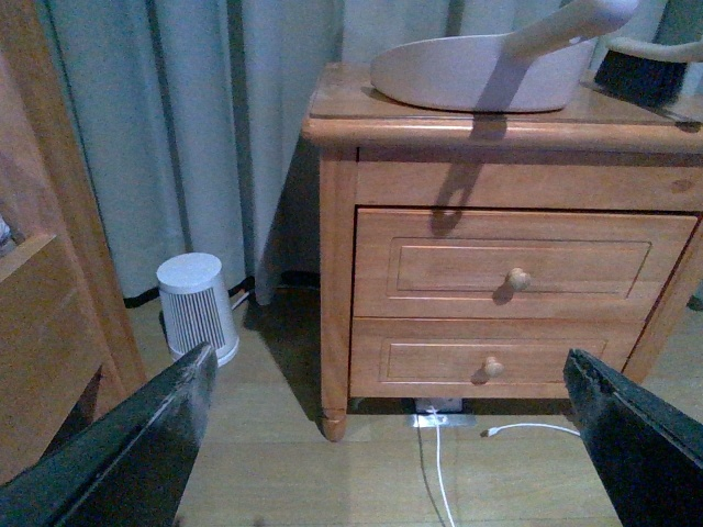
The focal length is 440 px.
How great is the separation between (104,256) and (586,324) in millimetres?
585

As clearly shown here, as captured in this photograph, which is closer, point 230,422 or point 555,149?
point 555,149

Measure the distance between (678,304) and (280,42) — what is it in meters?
0.68

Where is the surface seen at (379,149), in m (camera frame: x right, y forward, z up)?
(0.028, 0.426, 0.116)

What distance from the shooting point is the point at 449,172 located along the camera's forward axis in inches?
17.31

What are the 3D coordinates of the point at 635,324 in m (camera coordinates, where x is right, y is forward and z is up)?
(0.365, 0.557, -0.071)

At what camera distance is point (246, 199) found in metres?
0.89

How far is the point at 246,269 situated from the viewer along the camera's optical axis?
97.1 cm

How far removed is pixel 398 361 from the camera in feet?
1.91

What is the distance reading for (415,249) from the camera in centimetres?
48.6

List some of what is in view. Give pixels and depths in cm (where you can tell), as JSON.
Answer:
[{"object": "small white ribbed appliance", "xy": [199, 309], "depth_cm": 75.7}, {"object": "white cable", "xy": [438, 464]}]

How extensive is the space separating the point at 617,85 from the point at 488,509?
0.60 meters

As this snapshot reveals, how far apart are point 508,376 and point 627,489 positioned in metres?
0.56

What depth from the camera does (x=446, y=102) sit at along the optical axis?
0.43 m

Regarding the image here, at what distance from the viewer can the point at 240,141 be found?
0.81 m

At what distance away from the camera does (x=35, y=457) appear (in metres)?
0.37

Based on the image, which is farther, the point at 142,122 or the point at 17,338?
the point at 142,122

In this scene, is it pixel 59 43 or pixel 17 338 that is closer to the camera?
pixel 17 338
